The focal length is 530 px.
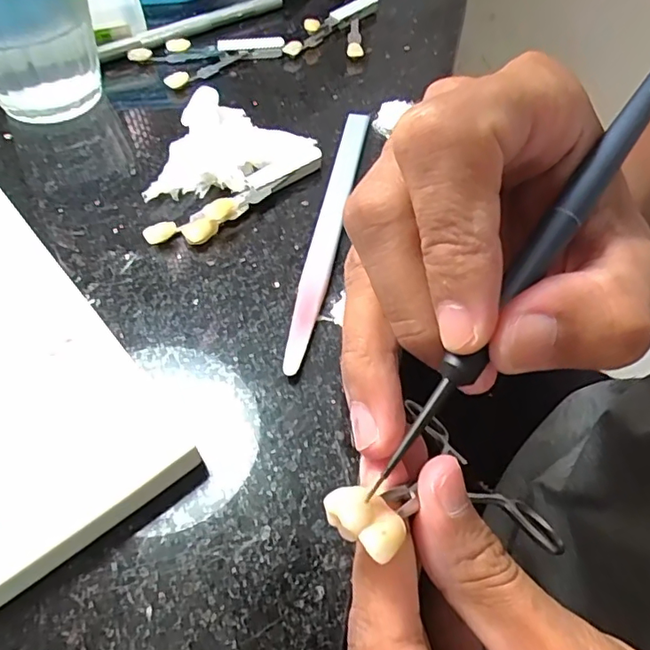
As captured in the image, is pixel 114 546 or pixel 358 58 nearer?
pixel 114 546

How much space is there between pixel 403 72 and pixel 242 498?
0.733ft

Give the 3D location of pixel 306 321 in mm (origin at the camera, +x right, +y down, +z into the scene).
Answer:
(-6, -1, 171)

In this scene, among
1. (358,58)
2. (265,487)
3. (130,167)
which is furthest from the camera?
(358,58)

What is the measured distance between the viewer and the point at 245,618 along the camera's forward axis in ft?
0.401

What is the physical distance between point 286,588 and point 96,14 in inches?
10.97

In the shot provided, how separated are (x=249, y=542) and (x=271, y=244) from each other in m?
0.104

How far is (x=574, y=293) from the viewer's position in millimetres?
110

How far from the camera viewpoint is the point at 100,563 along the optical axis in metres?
0.129

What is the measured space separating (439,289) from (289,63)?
0.210 meters

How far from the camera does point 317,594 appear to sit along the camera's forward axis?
0.125 m

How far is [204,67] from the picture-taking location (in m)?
0.268

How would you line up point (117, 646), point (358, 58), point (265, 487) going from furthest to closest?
1. point (358, 58)
2. point (265, 487)
3. point (117, 646)

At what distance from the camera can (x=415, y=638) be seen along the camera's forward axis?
0.113 meters

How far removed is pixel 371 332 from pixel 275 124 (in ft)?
0.477

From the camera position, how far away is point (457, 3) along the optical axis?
0.315 metres

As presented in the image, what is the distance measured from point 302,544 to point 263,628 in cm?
2.0

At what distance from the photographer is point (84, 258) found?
0.191 metres

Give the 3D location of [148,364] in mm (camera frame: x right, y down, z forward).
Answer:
(-54, 12, 163)

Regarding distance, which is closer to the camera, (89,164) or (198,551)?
(198,551)

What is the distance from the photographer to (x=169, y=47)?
271 millimetres

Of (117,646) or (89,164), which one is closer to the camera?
(117,646)

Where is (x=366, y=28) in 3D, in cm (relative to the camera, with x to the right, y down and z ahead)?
(2.3, -16.7, 30.0)
